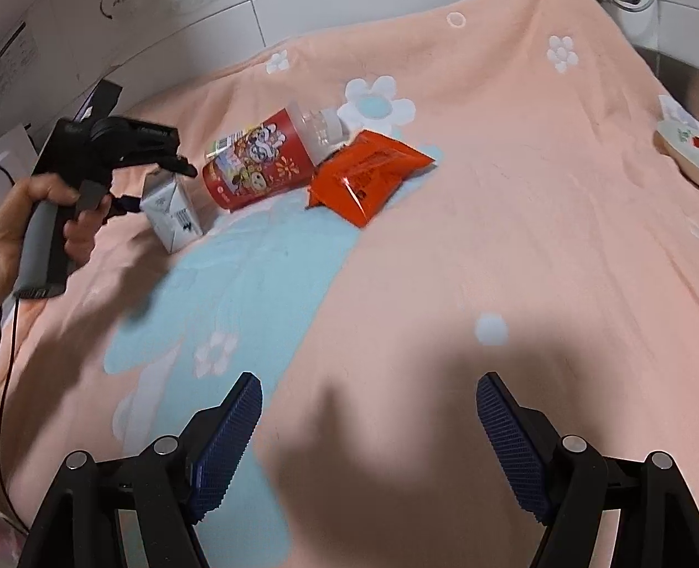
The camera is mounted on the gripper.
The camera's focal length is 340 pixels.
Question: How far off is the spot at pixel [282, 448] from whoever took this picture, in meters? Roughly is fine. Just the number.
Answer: 0.15

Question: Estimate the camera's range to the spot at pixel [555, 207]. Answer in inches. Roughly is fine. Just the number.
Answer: 9

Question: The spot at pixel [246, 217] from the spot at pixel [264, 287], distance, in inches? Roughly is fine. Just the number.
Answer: 5

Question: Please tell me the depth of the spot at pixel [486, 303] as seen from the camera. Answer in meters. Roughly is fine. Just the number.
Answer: 0.19

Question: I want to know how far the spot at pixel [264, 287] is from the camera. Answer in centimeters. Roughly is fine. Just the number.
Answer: 24

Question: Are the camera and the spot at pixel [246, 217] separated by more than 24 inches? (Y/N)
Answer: N

